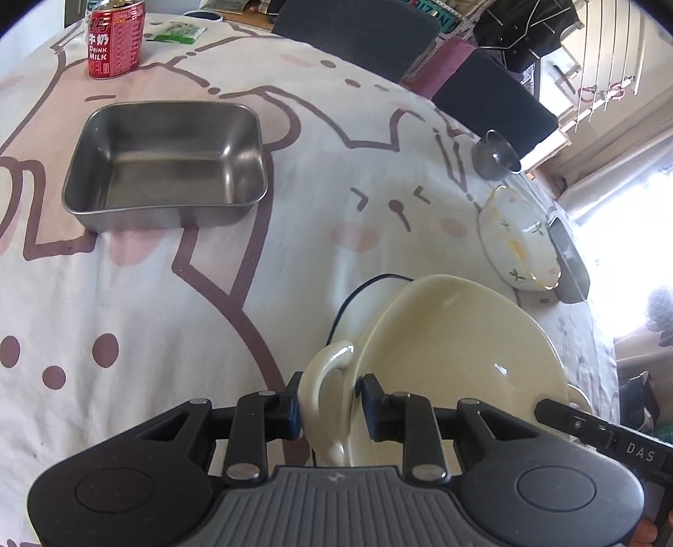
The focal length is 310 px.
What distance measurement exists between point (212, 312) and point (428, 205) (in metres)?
0.259

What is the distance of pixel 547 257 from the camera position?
37.7 centimetres

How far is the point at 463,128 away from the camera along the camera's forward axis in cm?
46.1

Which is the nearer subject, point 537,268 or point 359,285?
point 359,285

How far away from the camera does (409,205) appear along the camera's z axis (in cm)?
31.6

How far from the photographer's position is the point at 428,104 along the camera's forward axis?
17.02 inches

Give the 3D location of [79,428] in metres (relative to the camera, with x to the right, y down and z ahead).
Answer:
(-0.155, 0.073, 0.132)

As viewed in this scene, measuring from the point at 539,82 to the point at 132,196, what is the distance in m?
2.302

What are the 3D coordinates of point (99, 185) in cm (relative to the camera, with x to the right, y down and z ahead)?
(-17.8, -9.2, 17.5)

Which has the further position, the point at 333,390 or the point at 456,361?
the point at 456,361

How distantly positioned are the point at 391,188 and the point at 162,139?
229mm

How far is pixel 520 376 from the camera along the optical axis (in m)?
0.199

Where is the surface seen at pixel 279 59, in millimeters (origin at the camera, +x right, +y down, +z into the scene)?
(-75, -334, 321)

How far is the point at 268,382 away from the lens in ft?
0.645

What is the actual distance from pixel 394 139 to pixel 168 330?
1.100ft

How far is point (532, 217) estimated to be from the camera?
0.388 metres

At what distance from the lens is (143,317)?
0.566 ft

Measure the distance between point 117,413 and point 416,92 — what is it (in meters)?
1.959

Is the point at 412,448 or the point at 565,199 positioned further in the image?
the point at 565,199

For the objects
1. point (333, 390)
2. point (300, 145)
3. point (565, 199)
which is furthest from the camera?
point (565, 199)

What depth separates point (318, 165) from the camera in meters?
0.278

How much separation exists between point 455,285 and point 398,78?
0.840 metres

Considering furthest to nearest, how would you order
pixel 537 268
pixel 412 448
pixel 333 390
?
1. pixel 537 268
2. pixel 333 390
3. pixel 412 448
